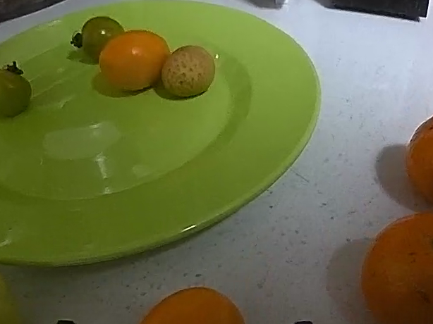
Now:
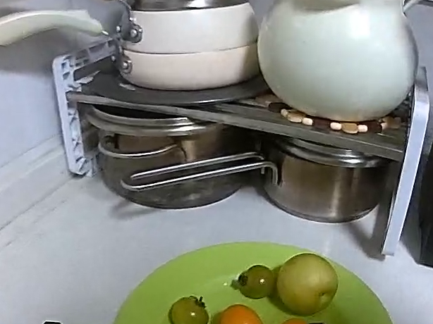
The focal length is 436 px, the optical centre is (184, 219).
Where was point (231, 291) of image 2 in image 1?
[73, 62]
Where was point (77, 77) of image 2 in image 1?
out of view
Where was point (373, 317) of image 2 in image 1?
[271, 45]
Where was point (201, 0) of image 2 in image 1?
out of view
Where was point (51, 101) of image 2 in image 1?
out of view
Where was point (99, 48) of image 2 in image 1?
out of view
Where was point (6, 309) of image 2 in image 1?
out of view
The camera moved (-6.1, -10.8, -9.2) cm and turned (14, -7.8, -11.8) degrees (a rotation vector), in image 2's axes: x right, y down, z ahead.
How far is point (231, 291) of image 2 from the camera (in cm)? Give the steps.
In image 1: (73, 62)
Lens distortion: too large to triangulate
Depth ≈ 38.1 cm
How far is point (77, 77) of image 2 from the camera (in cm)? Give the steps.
In image 1: out of view, so can't triangulate
Depth ≈ 49.0 cm
